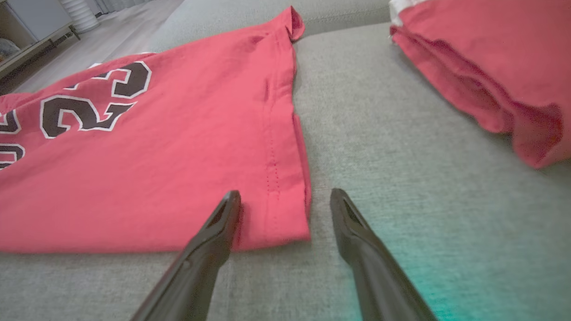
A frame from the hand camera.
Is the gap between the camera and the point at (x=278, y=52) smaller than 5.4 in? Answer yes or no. no
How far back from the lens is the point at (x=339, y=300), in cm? approximately 8.0 cm
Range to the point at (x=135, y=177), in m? approximately 0.135 m
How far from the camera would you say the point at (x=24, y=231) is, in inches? approximately 4.7 in
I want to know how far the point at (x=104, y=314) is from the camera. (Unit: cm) approximately 9.1 cm
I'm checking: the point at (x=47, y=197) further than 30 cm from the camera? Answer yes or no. no
